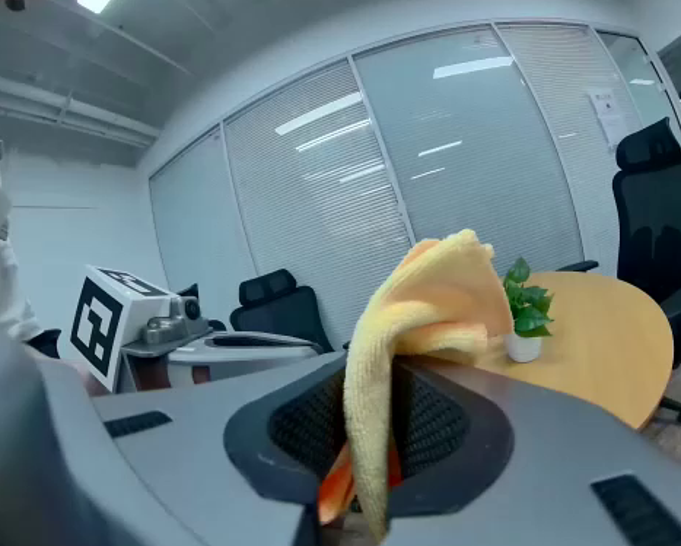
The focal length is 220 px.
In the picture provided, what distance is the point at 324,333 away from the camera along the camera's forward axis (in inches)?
54.16

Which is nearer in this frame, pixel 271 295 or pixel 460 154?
pixel 460 154

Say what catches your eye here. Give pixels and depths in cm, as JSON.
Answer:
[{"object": "cloth", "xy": [414, 333], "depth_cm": 9.2}, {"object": "pot", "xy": [522, 346], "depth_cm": 39.8}]

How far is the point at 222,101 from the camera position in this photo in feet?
4.700

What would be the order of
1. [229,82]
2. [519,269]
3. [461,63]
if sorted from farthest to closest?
[229,82]
[461,63]
[519,269]

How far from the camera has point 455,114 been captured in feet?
3.370

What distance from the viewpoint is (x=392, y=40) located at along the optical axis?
99.0cm

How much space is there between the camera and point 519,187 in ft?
3.310

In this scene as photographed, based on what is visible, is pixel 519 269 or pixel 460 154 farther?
pixel 460 154

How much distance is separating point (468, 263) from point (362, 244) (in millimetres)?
1262

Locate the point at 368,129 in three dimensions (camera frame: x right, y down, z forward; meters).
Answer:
(0.154, -0.892, 1.188)

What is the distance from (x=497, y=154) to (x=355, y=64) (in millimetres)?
1141

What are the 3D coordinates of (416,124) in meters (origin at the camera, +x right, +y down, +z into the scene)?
(0.449, -0.905, 1.110)

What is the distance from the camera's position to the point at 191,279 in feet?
5.914

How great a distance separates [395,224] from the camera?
125.4 cm

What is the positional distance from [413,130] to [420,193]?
1.332 ft

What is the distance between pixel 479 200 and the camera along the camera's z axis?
3.612ft

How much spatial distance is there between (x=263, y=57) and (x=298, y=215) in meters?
1.389
